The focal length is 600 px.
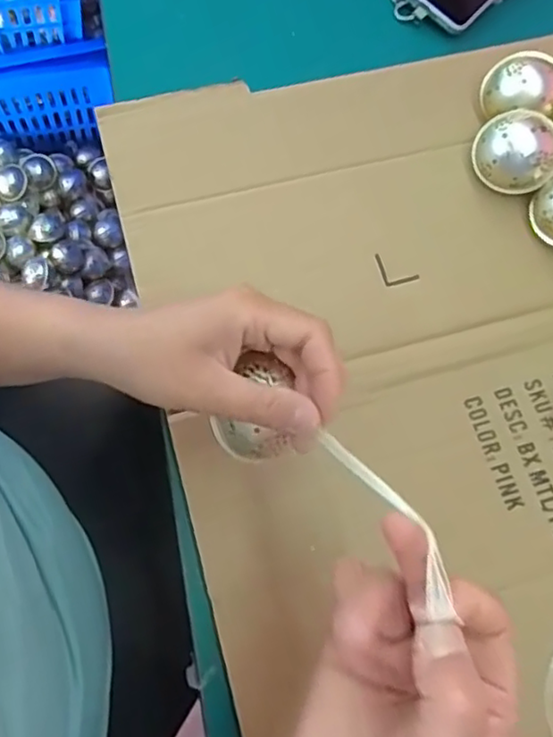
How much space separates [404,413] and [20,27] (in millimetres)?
821

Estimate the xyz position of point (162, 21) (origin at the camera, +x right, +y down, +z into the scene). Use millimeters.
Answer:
(-126, -389, 596)

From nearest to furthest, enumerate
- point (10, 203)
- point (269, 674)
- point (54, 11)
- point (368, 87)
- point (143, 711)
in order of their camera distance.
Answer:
point (269, 674) < point (368, 87) < point (143, 711) < point (54, 11) < point (10, 203)

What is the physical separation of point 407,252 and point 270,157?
0.423 feet

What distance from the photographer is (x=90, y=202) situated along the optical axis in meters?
1.04

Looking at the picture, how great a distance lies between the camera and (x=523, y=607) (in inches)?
17.24

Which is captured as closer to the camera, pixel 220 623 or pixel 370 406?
pixel 220 623

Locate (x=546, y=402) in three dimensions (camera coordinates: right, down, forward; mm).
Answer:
(186, 15, 466)

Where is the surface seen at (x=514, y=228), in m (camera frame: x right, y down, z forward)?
(0.185, -0.117, 0.488)

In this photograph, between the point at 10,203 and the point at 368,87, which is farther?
the point at 10,203

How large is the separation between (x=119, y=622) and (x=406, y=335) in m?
0.38

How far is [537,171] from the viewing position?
0.45 m

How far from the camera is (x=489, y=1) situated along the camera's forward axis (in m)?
0.52

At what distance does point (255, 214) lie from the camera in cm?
45.1

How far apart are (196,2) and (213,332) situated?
1.617 feet

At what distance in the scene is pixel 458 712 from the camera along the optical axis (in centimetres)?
23.2

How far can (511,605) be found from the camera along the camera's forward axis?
439 mm

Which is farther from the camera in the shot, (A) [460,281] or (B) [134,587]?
(B) [134,587]

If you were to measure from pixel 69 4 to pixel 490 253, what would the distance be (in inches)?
27.71

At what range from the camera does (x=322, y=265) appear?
456 mm

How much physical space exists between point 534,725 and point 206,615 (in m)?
0.20

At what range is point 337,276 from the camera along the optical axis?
0.46 m

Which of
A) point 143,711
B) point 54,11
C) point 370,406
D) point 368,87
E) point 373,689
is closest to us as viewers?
point 373,689
